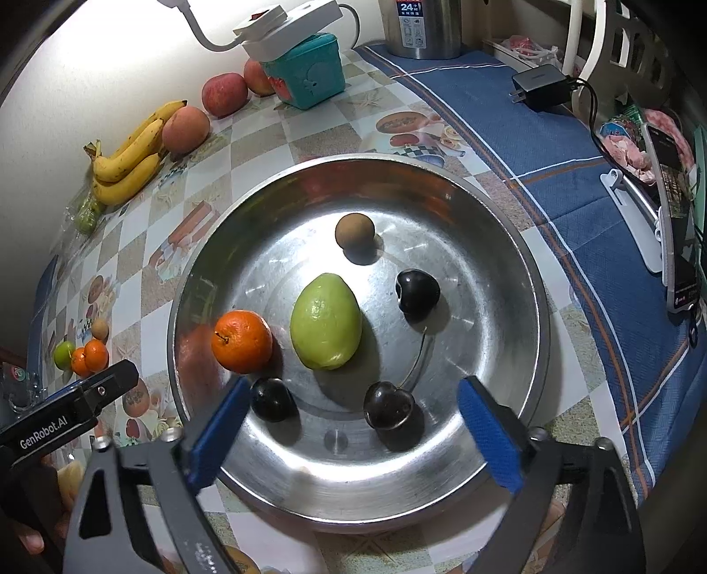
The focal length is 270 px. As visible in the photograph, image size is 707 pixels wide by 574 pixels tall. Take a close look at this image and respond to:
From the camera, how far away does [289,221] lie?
19.7cm

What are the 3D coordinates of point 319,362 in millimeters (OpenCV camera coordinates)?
(-16, 30, 134)

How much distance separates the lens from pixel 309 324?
0.447 ft

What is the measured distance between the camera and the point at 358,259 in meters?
0.183

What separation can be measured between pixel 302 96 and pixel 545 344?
0.332 m

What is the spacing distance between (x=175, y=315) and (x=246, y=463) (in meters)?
0.111

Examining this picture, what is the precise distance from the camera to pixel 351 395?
15.6cm

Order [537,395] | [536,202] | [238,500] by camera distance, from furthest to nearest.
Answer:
[536,202]
[238,500]
[537,395]

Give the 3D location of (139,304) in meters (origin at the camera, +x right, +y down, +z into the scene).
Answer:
(-0.222, 0.001, 0.219)

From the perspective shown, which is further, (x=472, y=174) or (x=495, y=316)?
(x=472, y=174)

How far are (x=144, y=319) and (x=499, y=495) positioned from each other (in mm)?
327

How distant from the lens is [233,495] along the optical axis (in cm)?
14.4

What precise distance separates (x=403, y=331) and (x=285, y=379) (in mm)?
81

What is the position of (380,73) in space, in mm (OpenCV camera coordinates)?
(38, -313, 268)

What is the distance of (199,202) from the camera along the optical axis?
0.790ft

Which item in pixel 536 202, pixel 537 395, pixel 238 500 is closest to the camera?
pixel 537 395

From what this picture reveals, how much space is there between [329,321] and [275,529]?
0.494 ft

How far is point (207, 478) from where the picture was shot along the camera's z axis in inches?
2.44

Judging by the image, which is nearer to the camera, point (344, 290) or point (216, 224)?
point (344, 290)

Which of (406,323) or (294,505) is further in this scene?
(406,323)

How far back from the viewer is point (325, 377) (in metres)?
0.162

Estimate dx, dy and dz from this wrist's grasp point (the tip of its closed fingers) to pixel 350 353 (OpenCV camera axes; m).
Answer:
(-0.002, -0.011, 0.010)

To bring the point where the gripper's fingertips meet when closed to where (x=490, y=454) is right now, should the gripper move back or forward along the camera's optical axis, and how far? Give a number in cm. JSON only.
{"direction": "back", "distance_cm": 5.5}

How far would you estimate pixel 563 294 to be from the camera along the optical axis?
0.471 feet

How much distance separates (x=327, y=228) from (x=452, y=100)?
0.217 metres

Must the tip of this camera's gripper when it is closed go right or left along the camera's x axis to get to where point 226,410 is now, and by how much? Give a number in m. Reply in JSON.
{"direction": "left", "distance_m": 0.046}

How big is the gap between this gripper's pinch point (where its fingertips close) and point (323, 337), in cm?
2.5
